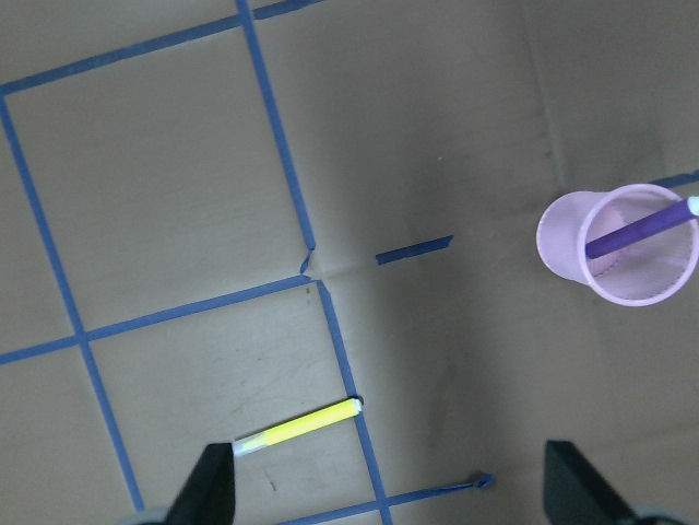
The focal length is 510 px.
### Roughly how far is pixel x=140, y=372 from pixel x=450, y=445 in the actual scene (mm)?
It comes to 313 mm.

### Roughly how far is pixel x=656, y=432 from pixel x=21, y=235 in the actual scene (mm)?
It comes to 642 mm.

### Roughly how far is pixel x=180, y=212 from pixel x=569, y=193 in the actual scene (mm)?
It comes to 361 mm.

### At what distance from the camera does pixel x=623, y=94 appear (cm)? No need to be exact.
That's 45 cm.

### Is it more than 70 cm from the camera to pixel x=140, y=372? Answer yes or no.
no

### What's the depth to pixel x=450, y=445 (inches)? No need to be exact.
Estimated at 20 in.

